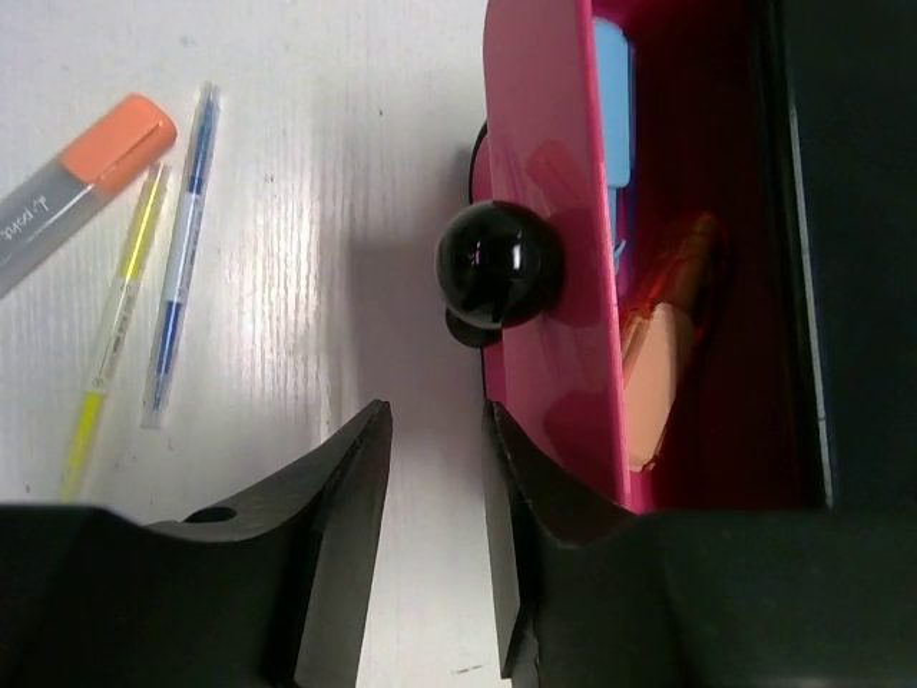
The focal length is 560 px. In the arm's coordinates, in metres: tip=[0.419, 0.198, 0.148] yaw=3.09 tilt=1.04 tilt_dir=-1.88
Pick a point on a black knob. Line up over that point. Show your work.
Black knob: pixel (497, 254)
Spot straight below the gripper: (335, 411)
Error right in the image ≈ 0.003 m
Error up in the image ≈ 0.036 m
Image right, in the arm's axes = (cos(yaw), sin(yaw)) = (cos(3.09), sin(3.09)) = (-0.999, 0.052)
Image up, in the arm's axes = (-sin(yaw), cos(yaw)) = (-0.052, -0.999)
Move = error right * image right + error up * image up = 0.003 * (-0.999, 0.052) + 0.036 * (-0.052, -0.999) = (-0.005, -0.036) m
Target = tip + move = (0.419, 0.198) + (-0.005, -0.036) = (0.414, 0.162) m
Length of the move = sqrt((-0.005)^2 + (-0.036)^2) = 0.036 m
Already lined up (within 0.02 m)? 0.036 >= 0.02, so no
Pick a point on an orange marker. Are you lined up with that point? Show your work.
Orange marker: pixel (59, 199)
Spot straight below the gripper: (335, 411)
Error right in the image ≈ -0.114 m
Error up in the image ≈ 0.082 m
Image right, in the arm's axes = (cos(yaw), sin(yaw)) = (cos(3.09), sin(3.09)) = (-0.999, 0.052)
Image up, in the arm's axes = (-sin(yaw), cos(yaw)) = (-0.052, -0.999)
Move = error right * image right + error up * image up = -0.114 * (-0.999, 0.052) + 0.082 * (-0.052, -0.999) = (0.110, -0.088) m
Target = tip + move = (0.419, 0.198) + (0.110, -0.088) = (0.529, 0.110) m
Length of the move = sqrt(0.110^2 + (-0.088)^2) = 0.141 m
Lined up (within 0.02 m)? 0.141 >= 0.02, so no
